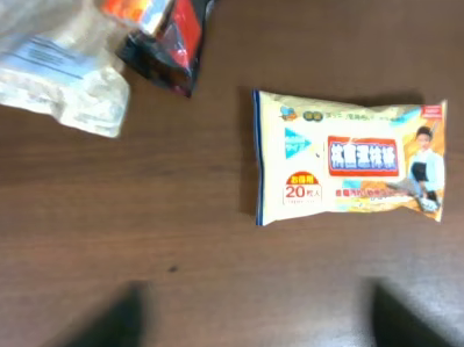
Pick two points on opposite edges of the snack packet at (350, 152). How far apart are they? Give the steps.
Actual span: about 11.2 cm
Opposite edges: (350, 105), (350, 211)
Span in the image = 211 - 105 = 106 px
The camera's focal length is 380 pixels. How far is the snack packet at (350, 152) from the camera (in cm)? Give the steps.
Distance from the camera = focal length * actual span / span in the image = 380 * 11.2 / 106 = 40.2 cm
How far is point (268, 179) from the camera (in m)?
0.373
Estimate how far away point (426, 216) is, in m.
0.443
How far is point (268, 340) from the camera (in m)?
0.382
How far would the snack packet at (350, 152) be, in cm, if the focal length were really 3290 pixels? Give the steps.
Distance from the camera = focal length * actual span / span in the image = 3290 * 11.2 / 106 = 347.6 cm
